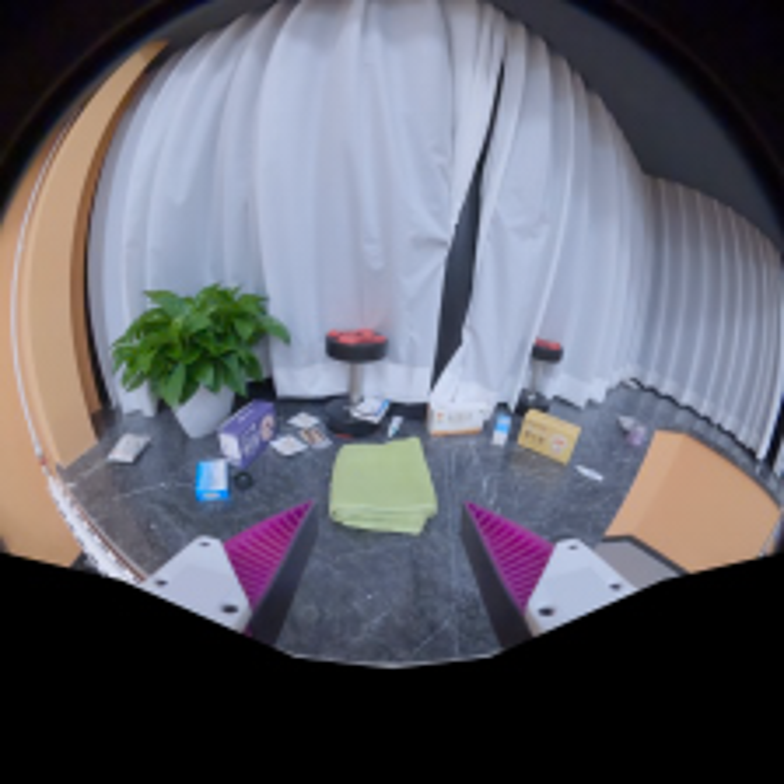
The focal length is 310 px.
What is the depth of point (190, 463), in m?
0.615
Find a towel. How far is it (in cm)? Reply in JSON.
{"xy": [372, 484], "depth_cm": 58.1}
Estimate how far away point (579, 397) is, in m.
1.113
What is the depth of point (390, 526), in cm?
52.7
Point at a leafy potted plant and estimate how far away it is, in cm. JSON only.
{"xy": [197, 351], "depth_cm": 55.7}
